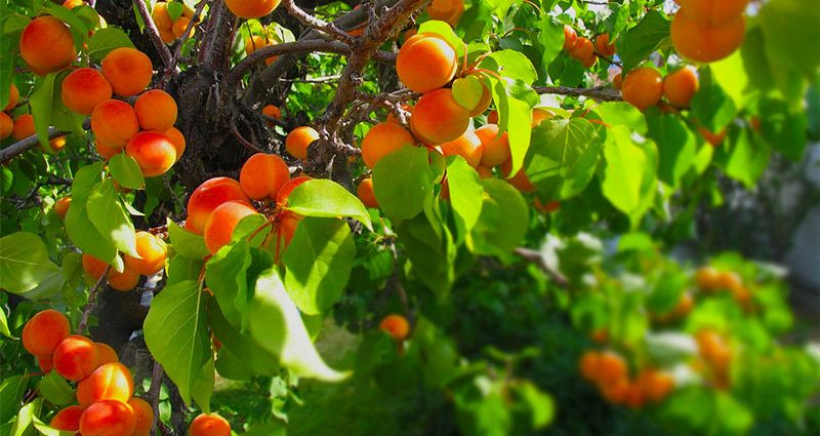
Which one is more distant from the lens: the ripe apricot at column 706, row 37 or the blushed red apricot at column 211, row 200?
the blushed red apricot

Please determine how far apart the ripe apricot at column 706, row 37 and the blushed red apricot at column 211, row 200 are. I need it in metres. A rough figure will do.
0.37 m

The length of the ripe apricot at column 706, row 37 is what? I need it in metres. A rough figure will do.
0.04 m

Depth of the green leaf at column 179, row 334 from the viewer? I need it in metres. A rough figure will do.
0.62 m

